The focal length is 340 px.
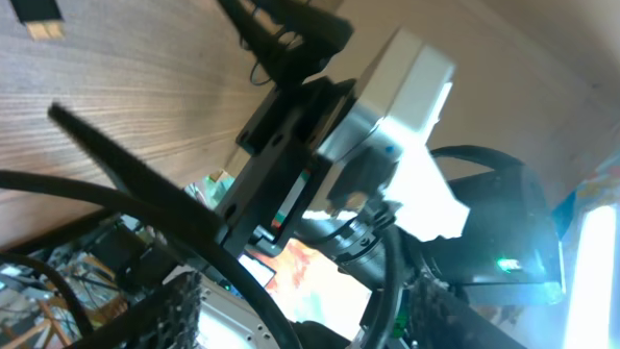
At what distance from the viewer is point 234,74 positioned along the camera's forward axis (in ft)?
1.973

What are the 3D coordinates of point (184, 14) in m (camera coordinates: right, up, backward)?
(-0.138, 0.177, -0.369)

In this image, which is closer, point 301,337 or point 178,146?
point 301,337

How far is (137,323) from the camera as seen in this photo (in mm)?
64

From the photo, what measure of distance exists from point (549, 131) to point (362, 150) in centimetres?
95.6

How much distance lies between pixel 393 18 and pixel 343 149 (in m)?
0.877

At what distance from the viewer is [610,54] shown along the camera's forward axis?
0.667 m

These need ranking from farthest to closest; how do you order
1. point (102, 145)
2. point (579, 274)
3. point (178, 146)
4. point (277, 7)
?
point (579, 274)
point (178, 146)
point (277, 7)
point (102, 145)

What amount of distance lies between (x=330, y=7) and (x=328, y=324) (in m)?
2.500

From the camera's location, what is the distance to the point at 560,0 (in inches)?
24.54

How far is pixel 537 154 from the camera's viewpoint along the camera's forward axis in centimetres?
86.7

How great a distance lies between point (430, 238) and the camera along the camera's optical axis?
0.390 feet

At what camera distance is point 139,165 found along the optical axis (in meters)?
0.126

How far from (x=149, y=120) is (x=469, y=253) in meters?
0.435

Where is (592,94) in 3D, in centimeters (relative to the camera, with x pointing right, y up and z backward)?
(69.5, 19.8, -81.7)

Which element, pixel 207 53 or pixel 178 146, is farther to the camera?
pixel 178 146

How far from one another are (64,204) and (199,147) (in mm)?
311

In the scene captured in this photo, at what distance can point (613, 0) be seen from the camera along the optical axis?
53.7cm

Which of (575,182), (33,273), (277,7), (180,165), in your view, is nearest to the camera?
(277,7)

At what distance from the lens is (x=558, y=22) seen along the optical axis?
690mm

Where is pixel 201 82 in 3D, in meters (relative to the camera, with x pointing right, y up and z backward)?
(-0.166, 0.140, -0.515)

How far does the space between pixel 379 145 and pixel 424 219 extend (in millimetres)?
31

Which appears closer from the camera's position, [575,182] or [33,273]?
[33,273]
